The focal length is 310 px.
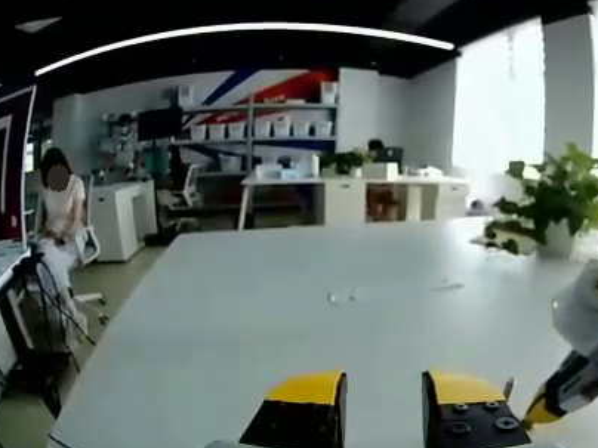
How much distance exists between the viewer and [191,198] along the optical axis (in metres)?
4.485

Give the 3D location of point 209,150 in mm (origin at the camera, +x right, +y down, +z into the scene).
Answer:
(-1710, -1344, 5579)

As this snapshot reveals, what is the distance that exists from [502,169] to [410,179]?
1.136m

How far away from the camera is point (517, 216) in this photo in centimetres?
74.3

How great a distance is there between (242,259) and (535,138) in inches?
123.08

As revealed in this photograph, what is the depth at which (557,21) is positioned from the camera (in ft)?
5.645

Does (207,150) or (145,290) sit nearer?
(145,290)

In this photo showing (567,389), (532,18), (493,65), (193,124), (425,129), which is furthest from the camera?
(193,124)

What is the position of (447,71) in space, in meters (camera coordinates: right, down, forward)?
(2.195, -2.456, 4.118)

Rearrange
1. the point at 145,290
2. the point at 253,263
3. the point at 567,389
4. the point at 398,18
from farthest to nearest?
the point at 398,18 → the point at 253,263 → the point at 145,290 → the point at 567,389

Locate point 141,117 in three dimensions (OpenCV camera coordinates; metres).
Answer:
(-2.149, -1.356, 3.595)

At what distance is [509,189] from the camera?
9.575 ft

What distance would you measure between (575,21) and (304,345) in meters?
3.221

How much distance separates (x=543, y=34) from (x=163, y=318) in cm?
356.2

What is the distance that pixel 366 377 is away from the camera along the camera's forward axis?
362 mm

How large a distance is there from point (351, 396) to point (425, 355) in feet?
0.436

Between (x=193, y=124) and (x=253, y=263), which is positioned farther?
(x=193, y=124)

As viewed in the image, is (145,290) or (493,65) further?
(493,65)

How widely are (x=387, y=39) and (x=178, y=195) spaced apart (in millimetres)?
4167

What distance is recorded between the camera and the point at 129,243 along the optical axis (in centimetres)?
329.2

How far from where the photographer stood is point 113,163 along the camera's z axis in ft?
14.231

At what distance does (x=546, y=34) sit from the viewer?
1906mm

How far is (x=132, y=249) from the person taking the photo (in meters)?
3.353
